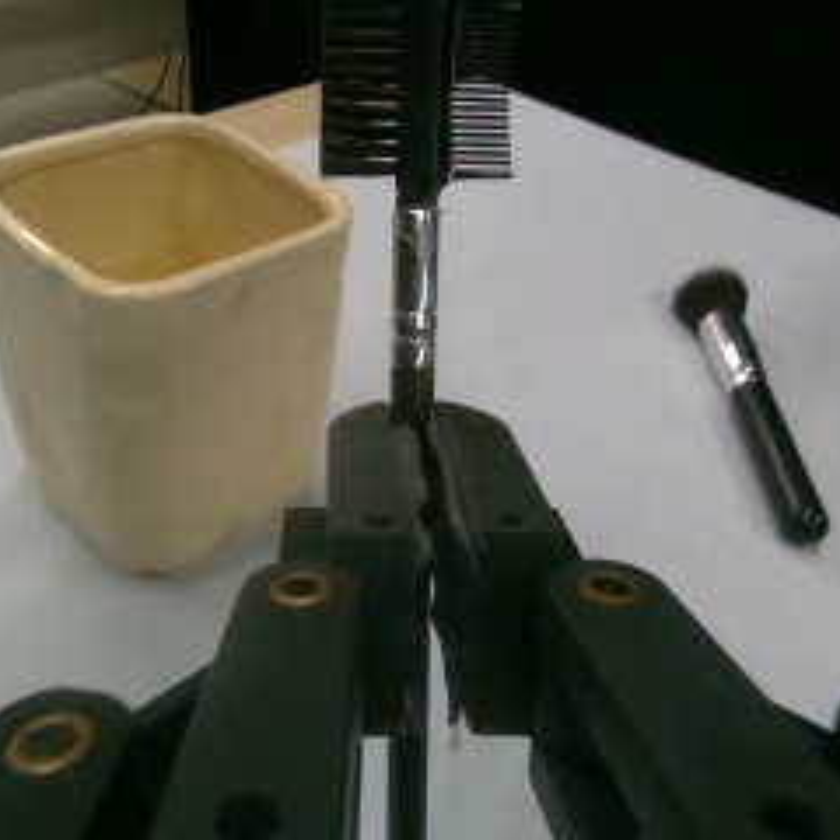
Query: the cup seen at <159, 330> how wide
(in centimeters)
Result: I'd put it at 10 cm.
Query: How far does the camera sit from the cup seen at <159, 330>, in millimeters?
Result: Roughly 168 mm.
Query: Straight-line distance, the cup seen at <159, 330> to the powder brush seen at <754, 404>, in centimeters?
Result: ~26 cm
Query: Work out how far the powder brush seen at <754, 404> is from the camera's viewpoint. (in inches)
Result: It's about 13 in away.
